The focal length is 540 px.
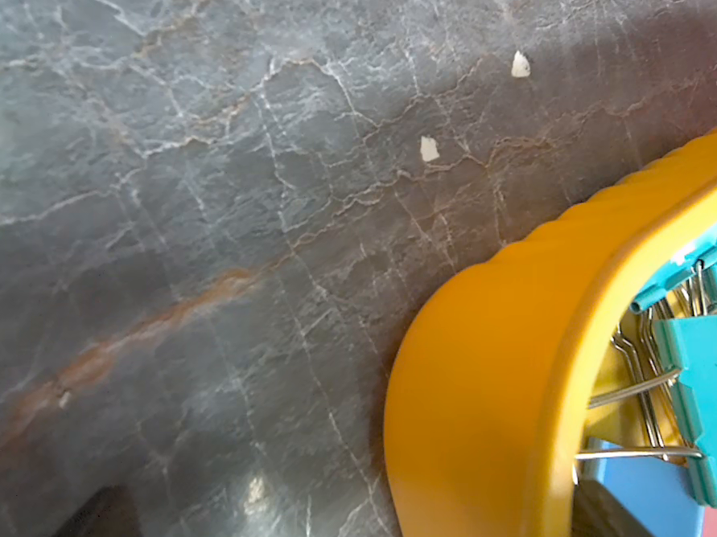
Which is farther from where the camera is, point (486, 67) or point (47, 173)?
point (486, 67)

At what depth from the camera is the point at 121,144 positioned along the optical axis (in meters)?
0.11

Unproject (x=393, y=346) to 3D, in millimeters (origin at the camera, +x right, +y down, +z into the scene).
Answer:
(9, 19, 151)

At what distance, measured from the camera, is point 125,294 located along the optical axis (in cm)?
11.5

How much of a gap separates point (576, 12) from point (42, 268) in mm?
187

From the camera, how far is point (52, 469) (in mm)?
109

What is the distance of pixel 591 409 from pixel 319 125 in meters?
0.13

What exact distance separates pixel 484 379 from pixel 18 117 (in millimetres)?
105

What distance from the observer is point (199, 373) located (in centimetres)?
12.4

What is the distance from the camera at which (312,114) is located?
136 millimetres

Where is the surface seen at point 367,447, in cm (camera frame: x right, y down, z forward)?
(0.2, 4.3, 14.8)

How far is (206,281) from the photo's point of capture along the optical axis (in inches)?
4.87

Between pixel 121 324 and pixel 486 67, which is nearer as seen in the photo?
pixel 121 324

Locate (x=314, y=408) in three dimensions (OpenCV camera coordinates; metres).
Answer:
(-0.011, 0.032, 0.139)

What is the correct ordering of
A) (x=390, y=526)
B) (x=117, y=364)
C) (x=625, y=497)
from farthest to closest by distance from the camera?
(x=625, y=497) → (x=390, y=526) → (x=117, y=364)

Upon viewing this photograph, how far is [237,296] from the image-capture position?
12.8cm

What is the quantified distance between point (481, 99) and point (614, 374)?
101 millimetres

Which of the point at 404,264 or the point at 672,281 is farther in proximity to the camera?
the point at 672,281

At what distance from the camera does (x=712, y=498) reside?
0.17 metres

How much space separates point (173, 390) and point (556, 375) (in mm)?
78

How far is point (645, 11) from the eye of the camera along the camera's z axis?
213 mm

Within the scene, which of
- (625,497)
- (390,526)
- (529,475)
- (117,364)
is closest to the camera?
(529,475)
